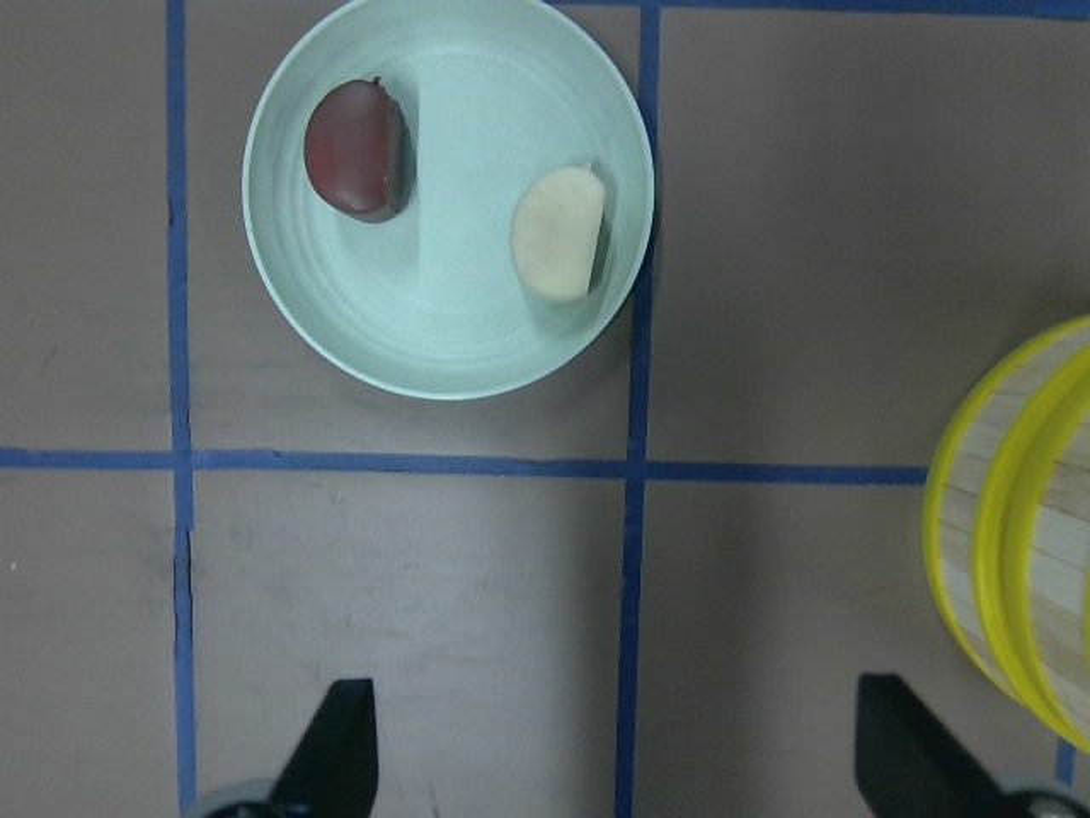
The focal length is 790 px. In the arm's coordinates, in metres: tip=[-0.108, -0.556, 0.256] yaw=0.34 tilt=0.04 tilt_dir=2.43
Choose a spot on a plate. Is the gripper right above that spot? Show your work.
Plate: pixel (414, 302)
Spot straight below the gripper: (582, 484)
Gap right in the image ≈ -0.086 m
Gap up in the image ≈ 0.096 m
Image right, in the arm's axes = (cos(yaw), sin(yaw)) = (cos(0.34), sin(0.34)) = (0.943, 0.333)
Image up, in the arm's axes = (-sin(yaw), cos(yaw)) = (-0.333, 0.943)
Move = gap right × image right + gap up × image up = -0.086 × (0.943, 0.333) + 0.096 × (-0.333, 0.943) = (-0.113, 0.062) m
Target = tip + move = (-0.108, -0.556) + (-0.113, 0.062) = (-0.221, -0.494) m
Distance to move = √((-0.113)² + 0.062²) = 0.129 m
Lined up (within 0.02 m)? 0.129 ≥ 0.02, so no
